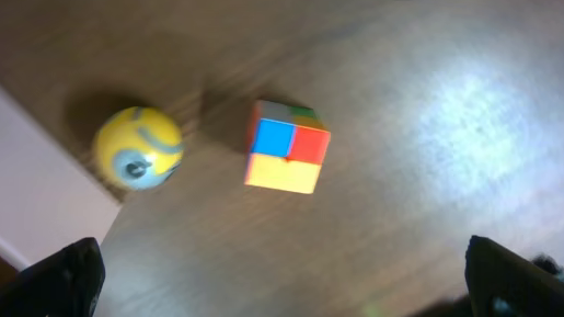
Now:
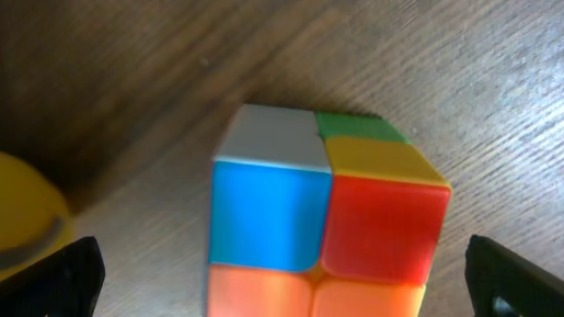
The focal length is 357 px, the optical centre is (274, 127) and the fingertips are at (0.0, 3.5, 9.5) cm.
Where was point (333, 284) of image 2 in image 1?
[293, 161]
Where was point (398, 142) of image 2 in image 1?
[315, 118]
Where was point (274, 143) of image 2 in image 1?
[276, 115]
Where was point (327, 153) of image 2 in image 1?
[293, 119]
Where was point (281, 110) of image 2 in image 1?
[273, 103]
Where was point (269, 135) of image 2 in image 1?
[273, 113]
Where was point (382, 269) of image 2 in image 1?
[307, 157]
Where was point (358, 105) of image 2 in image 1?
[304, 104]
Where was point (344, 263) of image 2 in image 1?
[296, 155]
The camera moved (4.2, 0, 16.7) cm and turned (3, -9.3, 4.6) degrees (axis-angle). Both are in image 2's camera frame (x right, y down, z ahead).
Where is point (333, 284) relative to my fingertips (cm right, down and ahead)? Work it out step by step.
In image 1: (293, 161)
Lens distortion: small
With the camera's turn undone = (293, 161) rotated by (-3, 9.3, -4.6) degrees = (356, 177)
Parallax in y = 177 − 284 = -107 px
Pixels from centre = 177 − 127 = 50 px
Depth = (focal length × move down − pixels from centre × move ahead) / parallax = (357 × 0 − 50 × 16.7) / (-107) = (0 − 835) / (-107) = -835 / (-107) = 7.8 cm
Right of the camera = (x − centre x) × depth / focal length = (333 − 274) × 7.8 / 357 = 1.3 cm
Down from the camera = (y − centre y) × depth / focal length = (284 − 127) × 7.8 / 357 = 3.4 cm
From the fingertips = (right, down, depth) − fingertips = (1.3, 3.4, 7.8) − (0.0, 3.5, 9.5) = (1.3, -0.1, -1.7) cm
Between the fingers? yes
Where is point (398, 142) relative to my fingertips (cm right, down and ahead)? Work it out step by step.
In image 1: (315, 118)
Lens distortion: small, but the parallax is too slight for a reliable depth
Estimated depth ≈ 9.7 cm
Right of the camera = (x − centre x) × depth / focal length = (398 − 274) × 9.7 / 357 = 3.4 cm
Down from the camera = (y − centre y) × depth / focal length = (142 − 127) × 9.7 / 357 = 0.4 cm
From the fingertips = (right, down, depth) − fingertips = (3.4, 0.4, 9.7) − (0.0, 3.5, 9.5) = (3.4, -3.1, 0.2) cm
Between the fingers? no
